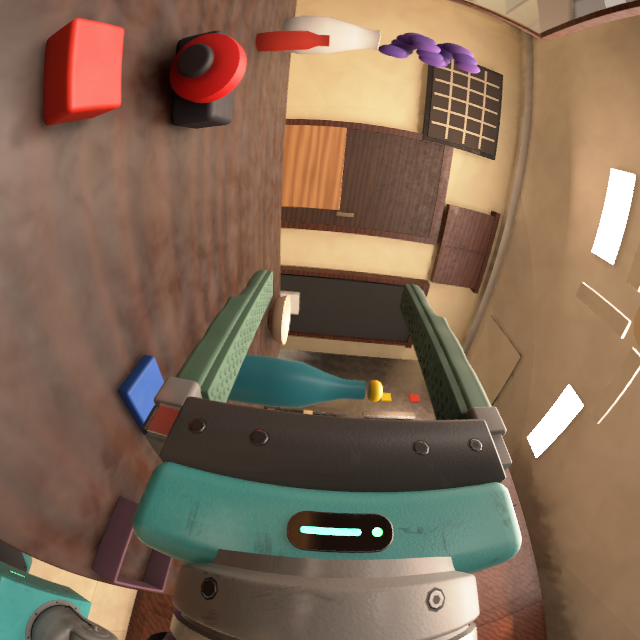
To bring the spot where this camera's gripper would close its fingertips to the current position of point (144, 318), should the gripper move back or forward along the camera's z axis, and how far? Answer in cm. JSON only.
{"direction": "forward", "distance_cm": 4.8}

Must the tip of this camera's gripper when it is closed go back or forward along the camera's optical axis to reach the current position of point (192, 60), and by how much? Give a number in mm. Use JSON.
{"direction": "back", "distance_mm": 43}

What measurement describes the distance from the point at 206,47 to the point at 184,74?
0.091ft

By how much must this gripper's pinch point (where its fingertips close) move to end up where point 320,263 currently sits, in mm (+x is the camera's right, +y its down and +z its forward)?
(-5, -608, 2819)

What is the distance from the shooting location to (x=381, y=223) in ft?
8.588

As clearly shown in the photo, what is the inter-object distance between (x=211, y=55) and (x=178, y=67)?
0.093 feet

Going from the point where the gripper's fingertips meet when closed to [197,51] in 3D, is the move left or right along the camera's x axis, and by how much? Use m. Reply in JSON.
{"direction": "left", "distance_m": 0.104}

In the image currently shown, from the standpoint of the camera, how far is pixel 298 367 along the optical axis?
365 mm

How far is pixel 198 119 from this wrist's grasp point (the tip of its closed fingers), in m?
0.204

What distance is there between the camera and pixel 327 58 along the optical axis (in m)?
1.774

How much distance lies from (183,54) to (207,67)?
0.089 feet

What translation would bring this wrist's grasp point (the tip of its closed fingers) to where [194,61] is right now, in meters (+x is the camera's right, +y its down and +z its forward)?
(-0.106, -0.177, -0.043)

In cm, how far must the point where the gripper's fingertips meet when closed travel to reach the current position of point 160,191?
19.4

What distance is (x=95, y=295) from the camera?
0.486 feet

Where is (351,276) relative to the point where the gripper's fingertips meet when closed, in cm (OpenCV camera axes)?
(32.9, -45.0, 274.0)

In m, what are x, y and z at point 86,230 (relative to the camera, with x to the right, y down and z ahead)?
(-0.156, -0.060, 0.129)

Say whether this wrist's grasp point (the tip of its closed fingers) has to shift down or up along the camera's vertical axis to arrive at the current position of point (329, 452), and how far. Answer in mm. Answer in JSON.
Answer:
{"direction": "down", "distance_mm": 48}

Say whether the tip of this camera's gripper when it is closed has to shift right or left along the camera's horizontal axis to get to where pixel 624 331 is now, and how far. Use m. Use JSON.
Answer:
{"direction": "right", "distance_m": 1.514}

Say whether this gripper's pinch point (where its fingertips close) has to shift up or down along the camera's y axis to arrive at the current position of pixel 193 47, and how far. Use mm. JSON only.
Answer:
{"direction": "up", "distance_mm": 189}

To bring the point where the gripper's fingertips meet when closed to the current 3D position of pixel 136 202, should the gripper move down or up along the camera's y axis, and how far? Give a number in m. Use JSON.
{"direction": "up", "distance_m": 0.078}
